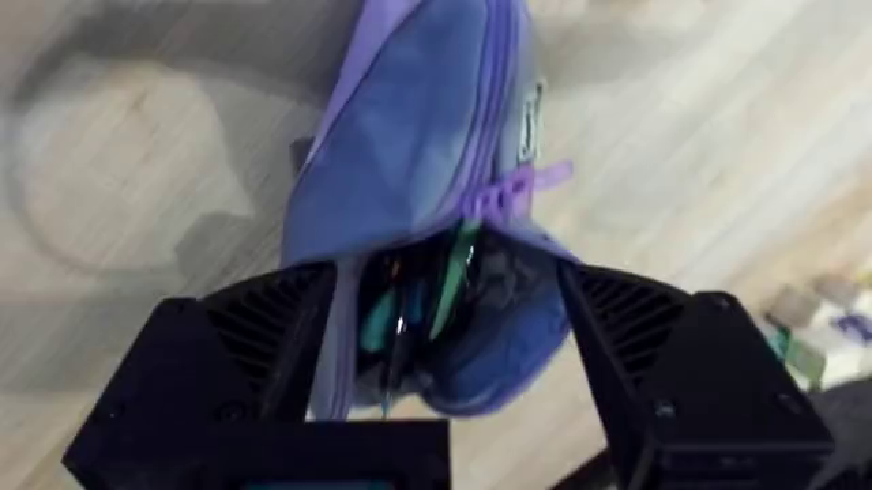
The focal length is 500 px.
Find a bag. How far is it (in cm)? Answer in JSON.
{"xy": [418, 174], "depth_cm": 18.3}
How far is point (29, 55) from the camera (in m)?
0.203
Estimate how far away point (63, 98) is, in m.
0.212
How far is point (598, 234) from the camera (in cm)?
31.3
